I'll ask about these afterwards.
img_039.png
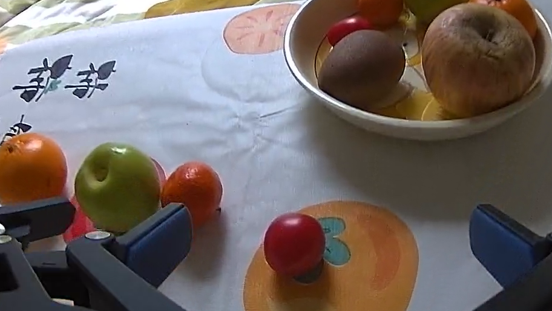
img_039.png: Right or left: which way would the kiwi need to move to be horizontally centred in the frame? left
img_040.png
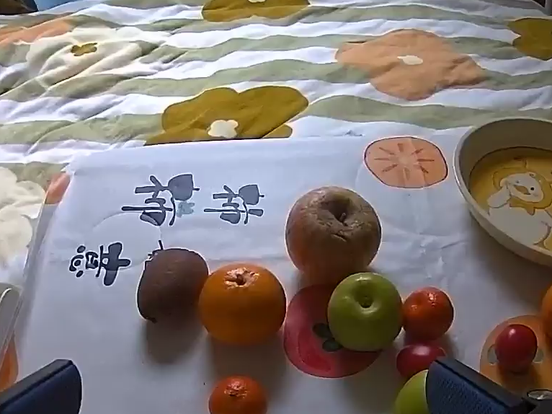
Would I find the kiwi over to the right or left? left
